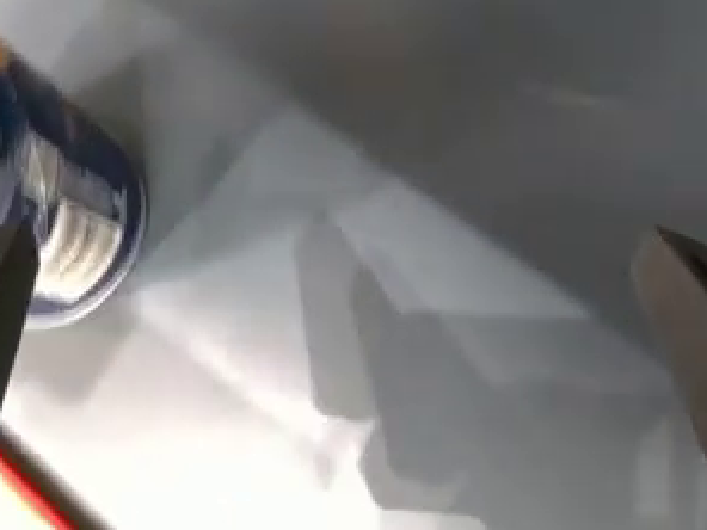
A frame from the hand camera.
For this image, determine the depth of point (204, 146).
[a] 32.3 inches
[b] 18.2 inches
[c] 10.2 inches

c

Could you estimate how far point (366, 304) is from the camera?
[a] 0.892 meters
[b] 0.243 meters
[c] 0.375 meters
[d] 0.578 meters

b

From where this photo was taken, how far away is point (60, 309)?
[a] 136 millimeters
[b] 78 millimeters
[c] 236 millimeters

c

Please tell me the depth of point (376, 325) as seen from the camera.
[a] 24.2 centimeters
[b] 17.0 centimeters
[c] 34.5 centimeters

a

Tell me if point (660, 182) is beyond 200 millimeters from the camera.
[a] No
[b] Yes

b

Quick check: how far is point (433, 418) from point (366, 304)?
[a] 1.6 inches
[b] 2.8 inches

a

